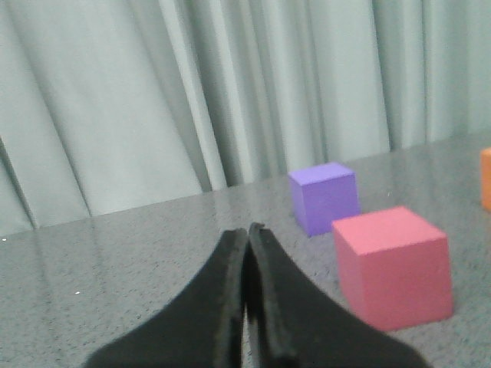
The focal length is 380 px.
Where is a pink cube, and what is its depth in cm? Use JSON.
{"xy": [393, 254], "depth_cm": 24.1}
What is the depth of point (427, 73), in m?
0.674
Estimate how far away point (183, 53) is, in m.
0.614
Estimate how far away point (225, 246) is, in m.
0.100
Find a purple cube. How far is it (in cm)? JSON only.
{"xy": [324, 195], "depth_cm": 40.5}
